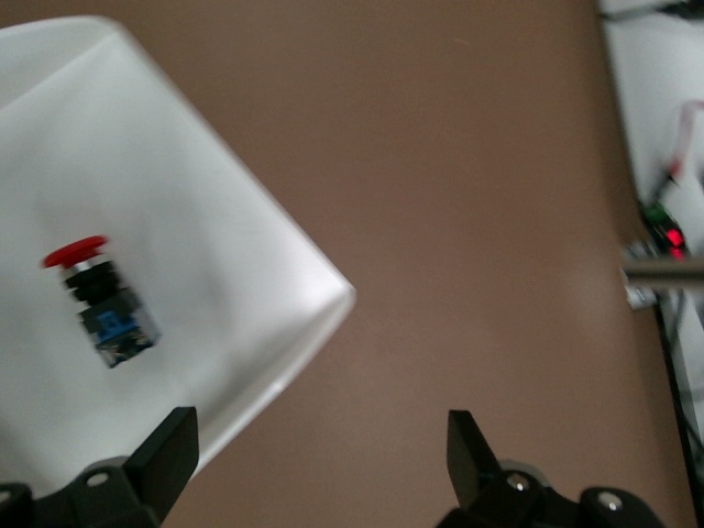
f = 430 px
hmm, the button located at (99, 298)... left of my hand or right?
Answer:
left
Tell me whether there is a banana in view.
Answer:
No, there is no banana in view.
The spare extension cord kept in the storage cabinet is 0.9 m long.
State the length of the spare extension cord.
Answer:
0.9 m
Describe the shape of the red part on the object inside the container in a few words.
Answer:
Round and mushroom-like
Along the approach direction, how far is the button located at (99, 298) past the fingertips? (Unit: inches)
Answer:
4.5
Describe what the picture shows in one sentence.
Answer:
A white container holding a red-topped push button sits on a brown surface, with black gripper fingers at the bottom edge and some electronics and cables at the right.
